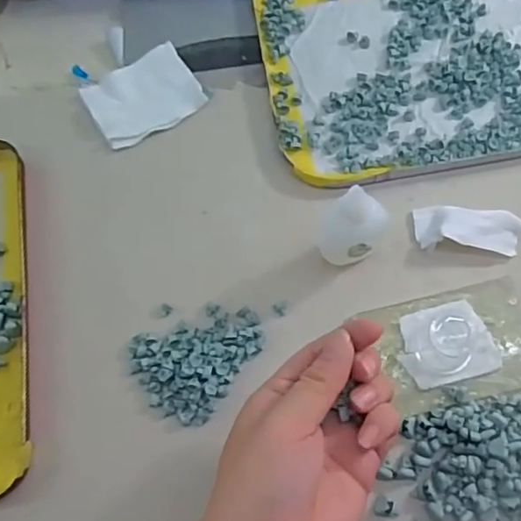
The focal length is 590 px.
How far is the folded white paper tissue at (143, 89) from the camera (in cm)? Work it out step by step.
Opposite edges: (96, 125), (193, 74)
Actual size ≈ 8.1 cm
Size in the image = √((193 - 96)² + (125 - 74)²) = 110 px
Depth = focal length · actual size / size in the image = 590 · 8.1 / 110 = 43.4 cm
